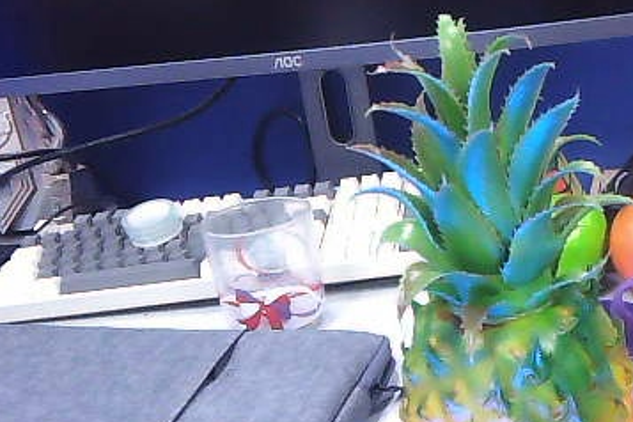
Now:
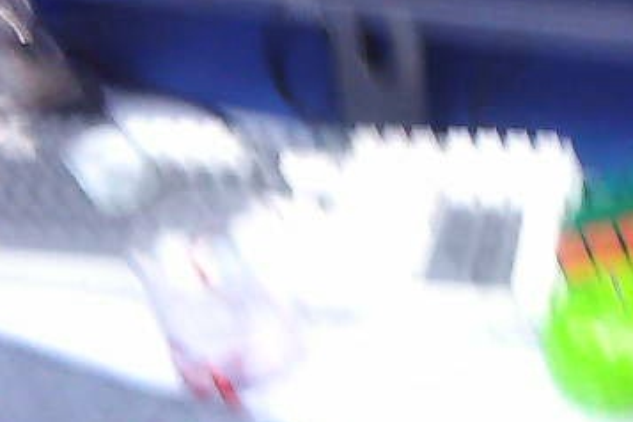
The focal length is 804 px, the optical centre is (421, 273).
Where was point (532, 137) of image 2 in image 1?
hidden
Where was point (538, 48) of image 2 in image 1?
hidden
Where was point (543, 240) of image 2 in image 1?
hidden
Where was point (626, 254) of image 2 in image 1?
hidden
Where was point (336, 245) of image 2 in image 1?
[336, 238]
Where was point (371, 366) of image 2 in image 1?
[379, 309]
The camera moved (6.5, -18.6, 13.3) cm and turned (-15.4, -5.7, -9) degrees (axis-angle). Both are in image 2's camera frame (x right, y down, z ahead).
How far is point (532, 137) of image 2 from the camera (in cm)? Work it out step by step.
Match in image 1: hidden, so can't triangulate
Depth ≈ 59.4 cm
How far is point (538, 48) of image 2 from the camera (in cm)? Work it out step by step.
Match in image 1: hidden, so can't triangulate
Depth ≈ 54.8 cm
